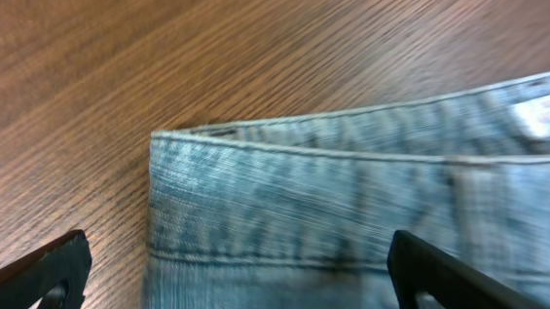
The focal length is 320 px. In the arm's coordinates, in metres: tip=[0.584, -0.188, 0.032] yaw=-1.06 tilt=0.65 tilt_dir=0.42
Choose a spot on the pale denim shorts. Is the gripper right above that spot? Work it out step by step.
Pale denim shorts: pixel (285, 193)
Where the gripper would land: (233, 232)
Gap right in the picture ≈ 0.022 m
Gap up in the picture ≈ 0.016 m
Picture right, in the arm's axes = (cos(yaw), sin(yaw)) = (cos(-1.06), sin(-1.06)) = (0.489, -0.872)
Picture up, in the arm's axes = (-sin(yaw), cos(yaw)) = (0.872, 0.489)
Move = gap right × picture right + gap up × picture up = 0.022 × (0.489, -0.872) + 0.016 × (0.872, 0.489) = (0.025, -0.011) m
Goal = tip + move = (0.584, -0.188) + (0.025, -0.011) = (0.609, -0.199) m
Distance to move = √(0.025² + (-0.011)²) = 0.027 m
Lined up (within 0.02 m)? 0.027 ≥ 0.02, so no
